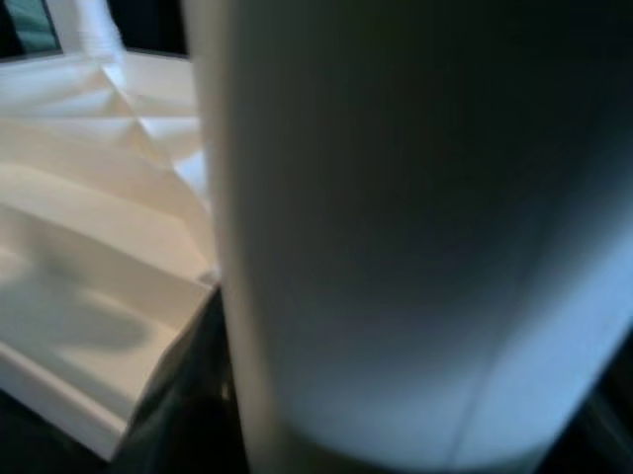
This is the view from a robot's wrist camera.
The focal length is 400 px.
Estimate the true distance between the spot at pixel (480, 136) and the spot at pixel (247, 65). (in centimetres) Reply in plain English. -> My estimate is 2.6 cm.
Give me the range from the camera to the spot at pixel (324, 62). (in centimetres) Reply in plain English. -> Estimated at 4.2 cm.
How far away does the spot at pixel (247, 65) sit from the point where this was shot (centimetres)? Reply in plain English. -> The depth is 4.5 cm.
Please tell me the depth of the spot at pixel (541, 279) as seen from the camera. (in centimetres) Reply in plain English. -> That's 4.9 cm.
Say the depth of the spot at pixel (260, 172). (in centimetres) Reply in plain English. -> Around 4.9 cm.
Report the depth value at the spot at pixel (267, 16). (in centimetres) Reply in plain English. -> Looks like 4.3 cm.
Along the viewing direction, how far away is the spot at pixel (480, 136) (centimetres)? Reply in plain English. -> The camera is 4.0 cm from the spot at pixel (480, 136).
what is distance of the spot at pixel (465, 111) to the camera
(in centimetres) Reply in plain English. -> About 4.0 cm.
